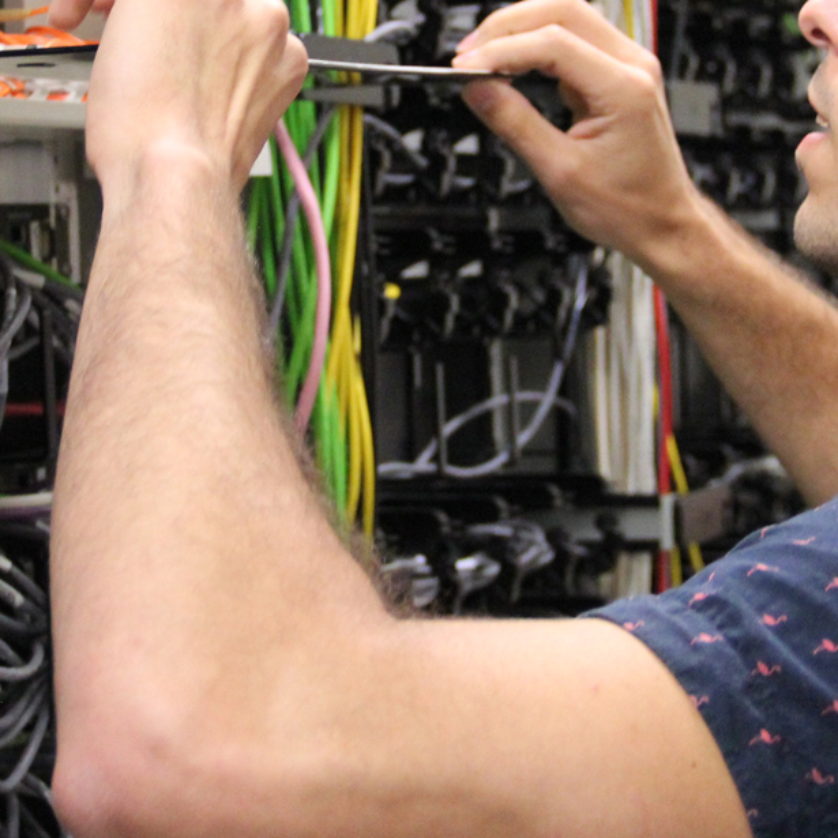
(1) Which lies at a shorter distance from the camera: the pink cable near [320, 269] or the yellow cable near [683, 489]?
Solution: The pink cable
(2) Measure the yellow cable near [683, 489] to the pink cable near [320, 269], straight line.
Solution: Approximately 438mm
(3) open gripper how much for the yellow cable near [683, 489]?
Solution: Approximately 5mm
